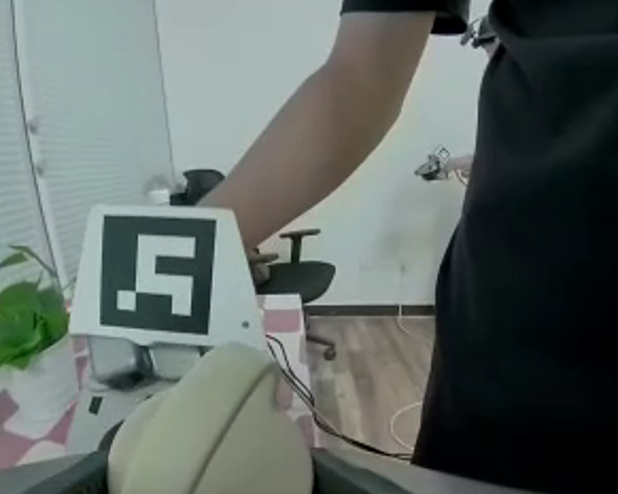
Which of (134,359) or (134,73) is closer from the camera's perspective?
(134,359)

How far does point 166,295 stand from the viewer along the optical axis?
125mm

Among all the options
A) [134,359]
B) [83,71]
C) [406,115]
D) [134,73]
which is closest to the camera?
[134,359]

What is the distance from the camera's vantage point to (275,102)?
173.1 cm

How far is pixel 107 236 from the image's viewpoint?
0.393 ft

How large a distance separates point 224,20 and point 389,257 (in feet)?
5.631

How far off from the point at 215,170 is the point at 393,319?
157.6cm

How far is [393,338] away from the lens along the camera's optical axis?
6.786ft

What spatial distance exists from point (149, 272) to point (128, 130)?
126.7 centimetres

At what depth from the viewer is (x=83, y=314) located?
116 mm

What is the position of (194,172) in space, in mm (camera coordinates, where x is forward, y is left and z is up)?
(1664, 601, 421)

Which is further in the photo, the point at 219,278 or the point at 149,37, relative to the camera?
the point at 149,37

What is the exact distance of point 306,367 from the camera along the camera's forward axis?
1.336 ft

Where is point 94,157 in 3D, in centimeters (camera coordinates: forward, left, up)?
(86.6, 65.8, 31.4)

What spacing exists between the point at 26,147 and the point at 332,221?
167.1 centimetres

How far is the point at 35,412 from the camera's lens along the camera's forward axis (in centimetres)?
24.1

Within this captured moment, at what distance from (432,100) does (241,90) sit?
43.38 inches

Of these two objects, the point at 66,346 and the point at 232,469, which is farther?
the point at 66,346

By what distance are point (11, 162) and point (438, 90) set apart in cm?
210.6

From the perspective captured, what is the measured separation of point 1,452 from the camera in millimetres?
191

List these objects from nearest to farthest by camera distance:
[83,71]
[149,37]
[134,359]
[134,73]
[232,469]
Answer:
[232,469]
[134,359]
[83,71]
[134,73]
[149,37]

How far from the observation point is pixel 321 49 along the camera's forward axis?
1721 millimetres

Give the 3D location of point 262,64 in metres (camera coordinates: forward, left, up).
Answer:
(1.670, 0.205, 0.999)
